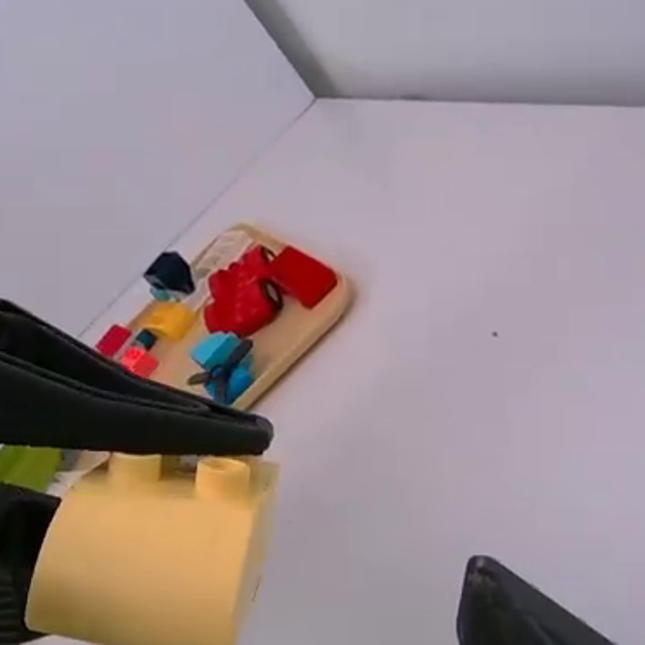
Prompt: Which way would a fan aimed from the car at pixel (248, 298) at the paler yellow block at pixel (151, 557) push the air, right or left as seen by the camera?
Response: Left

Prompt: First claim: the car at pixel (248, 298) is nearer the camera than the paler yellow block at pixel (151, 557). Second claim: the paler yellow block at pixel (151, 557) is nearer the camera than the car at pixel (248, 298). Which is true, the first claim or the second claim?
Response: The second claim

Prompt: If I tell someone to run a cable straight from the camera to one object, which needs less cable, the paler yellow block at pixel (151, 557) or the car at pixel (248, 298)?
Response: The paler yellow block

Prompt: If the aim is to nudge the car at pixel (248, 298) so it ends up nearer the paler yellow block at pixel (151, 557), should the gripper contact the car at pixel (248, 298) on its left or right side from the camera's perspective?
Response: Right

